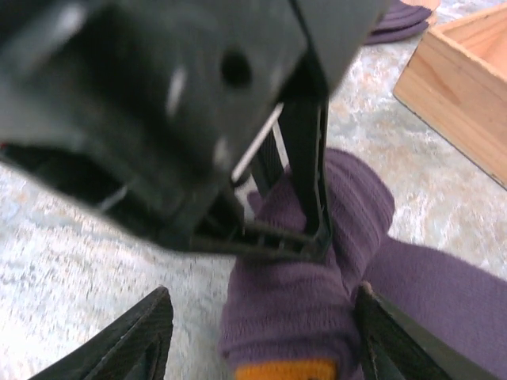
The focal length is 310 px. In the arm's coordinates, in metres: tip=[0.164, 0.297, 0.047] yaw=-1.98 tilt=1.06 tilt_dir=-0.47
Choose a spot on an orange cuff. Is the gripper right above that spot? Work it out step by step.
Orange cuff: pixel (283, 368)
Spot straight below the gripper: (263, 303)
Gap right in the picture ~ 0.006 m
Gap up in the picture ~ -0.018 m
Picture right, in the arm's axes = (cos(yaw), sin(yaw)) = (cos(-1.98), sin(-1.98)) = (-0.398, -0.917)
Picture up, in the arm's axes = (-sin(yaw), cos(yaw)) = (0.917, -0.398)
Move = gap right * picture right + gap up * picture up = 0.006 * (-0.398, -0.917) + (-0.018) * (0.917, -0.398) = (-0.019, 0.002) m
Target = tip + move = (0.164, 0.297) + (-0.019, 0.002) = (0.145, 0.299) m
Length of the move = sqrt((-0.019)**2 + 0.002**2) = 0.019 m
Lined up (within 0.02 m)? 0.019 < 0.02, so yes
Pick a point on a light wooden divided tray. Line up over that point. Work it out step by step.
Light wooden divided tray: pixel (451, 83)
Spot straight below the gripper: (263, 303)
Gap right in the picture ~ 0.118 m
Gap up in the picture ~ 0.136 m
Picture right, in the arm's axes = (cos(yaw), sin(yaw)) = (cos(-1.98), sin(-1.98)) = (-0.398, -0.917)
Picture up, in the arm's axes = (-sin(yaw), cos(yaw)) = (0.917, -0.398)
Move = gap right * picture right + gap up * picture up = 0.118 * (-0.398, -0.917) + 0.136 * (0.917, -0.398) = (0.078, -0.162) m
Target = tip + move = (0.164, 0.297) + (0.078, -0.162) = (0.242, 0.135) m
Length of the move = sqrt(0.078**2 + (-0.162)**2) = 0.180 m
Lined up already (within 0.02 m)? 0.180 >= 0.02, so no
